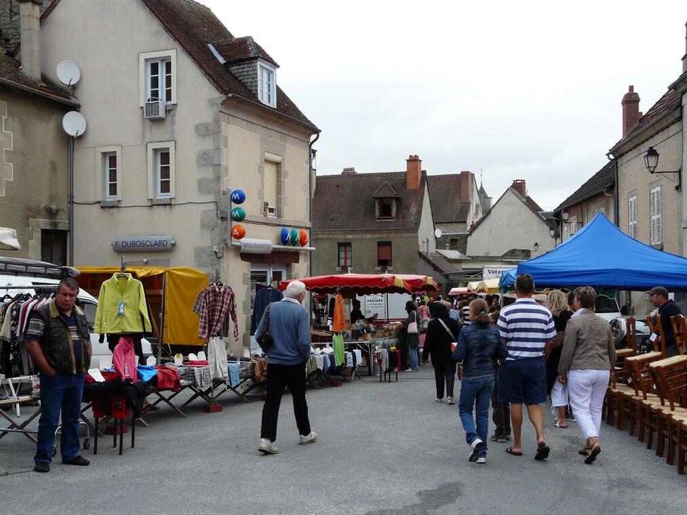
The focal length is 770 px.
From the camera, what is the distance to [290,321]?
8383 millimetres

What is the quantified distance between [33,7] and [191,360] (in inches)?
508

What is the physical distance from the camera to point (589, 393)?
309 inches

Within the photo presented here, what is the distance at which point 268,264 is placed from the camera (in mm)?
21531

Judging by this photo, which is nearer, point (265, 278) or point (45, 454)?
point (45, 454)

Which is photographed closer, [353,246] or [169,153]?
[169,153]

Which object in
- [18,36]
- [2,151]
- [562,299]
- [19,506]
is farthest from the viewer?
[18,36]

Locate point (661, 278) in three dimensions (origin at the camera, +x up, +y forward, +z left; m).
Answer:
(-0.33, 11.90, -4.91)

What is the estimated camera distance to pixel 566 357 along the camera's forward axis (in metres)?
7.96

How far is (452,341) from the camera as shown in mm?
12406

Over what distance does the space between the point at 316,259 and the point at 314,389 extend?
108 ft

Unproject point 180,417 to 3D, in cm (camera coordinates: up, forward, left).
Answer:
(-229, 1102, 234)

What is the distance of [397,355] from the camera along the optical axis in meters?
16.5

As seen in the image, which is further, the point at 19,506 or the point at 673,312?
the point at 673,312

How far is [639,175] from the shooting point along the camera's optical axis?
23.7m

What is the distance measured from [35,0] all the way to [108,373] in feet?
46.8

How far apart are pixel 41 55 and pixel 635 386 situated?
17.4m

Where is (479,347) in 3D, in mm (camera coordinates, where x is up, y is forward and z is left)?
(-924, 7871, -1384)

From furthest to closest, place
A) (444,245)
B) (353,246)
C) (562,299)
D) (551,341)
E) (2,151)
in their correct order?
(444,245), (353,246), (2,151), (562,299), (551,341)

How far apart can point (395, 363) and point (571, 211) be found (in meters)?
21.5

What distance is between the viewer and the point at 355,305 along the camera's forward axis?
2138cm

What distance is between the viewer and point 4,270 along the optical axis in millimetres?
9250

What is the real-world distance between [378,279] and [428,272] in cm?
2811
